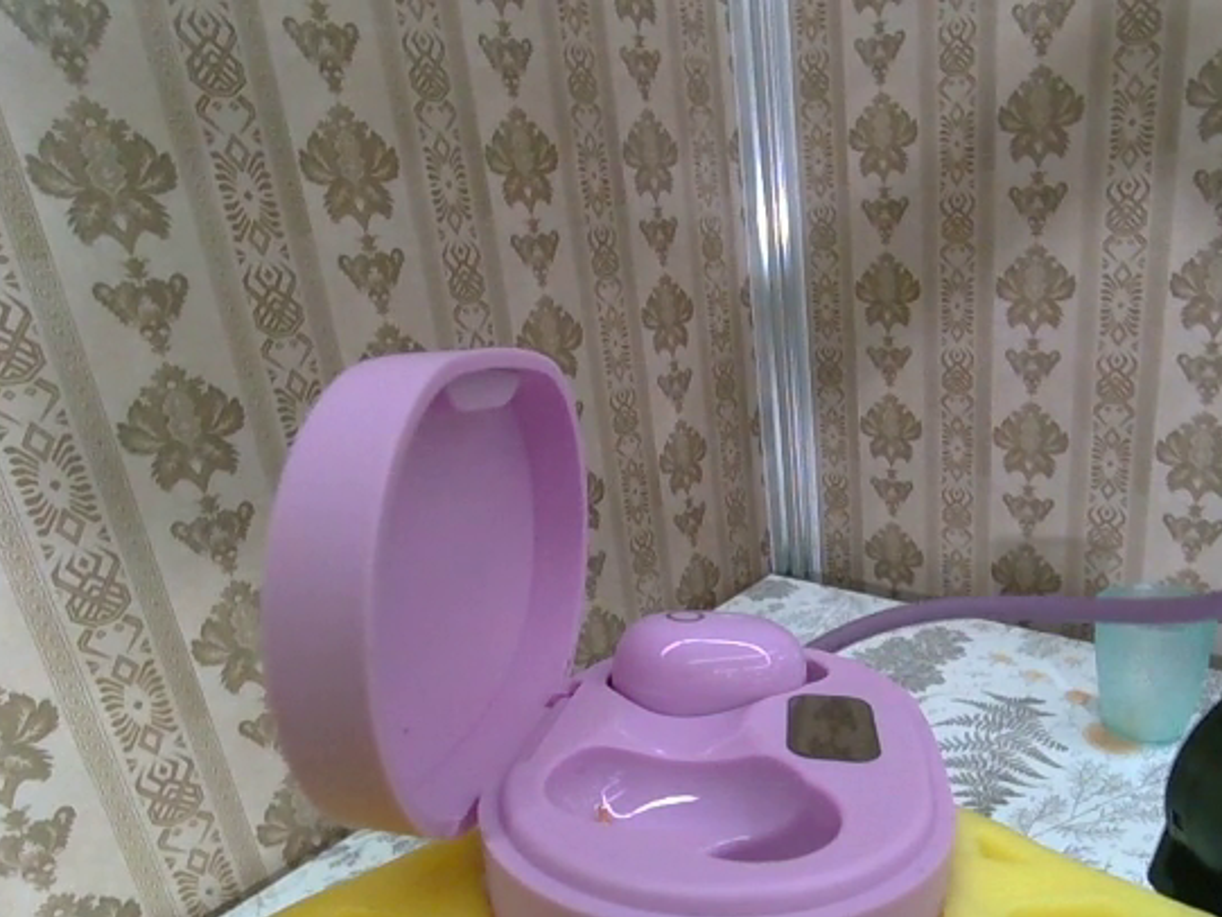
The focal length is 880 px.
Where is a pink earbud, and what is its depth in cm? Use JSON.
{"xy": [681, 665], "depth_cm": 9.0}
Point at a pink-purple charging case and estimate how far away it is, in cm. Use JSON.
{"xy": [714, 881], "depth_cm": 5.8}
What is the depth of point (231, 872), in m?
0.566
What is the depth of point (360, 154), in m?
0.566
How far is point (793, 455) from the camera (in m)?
0.947
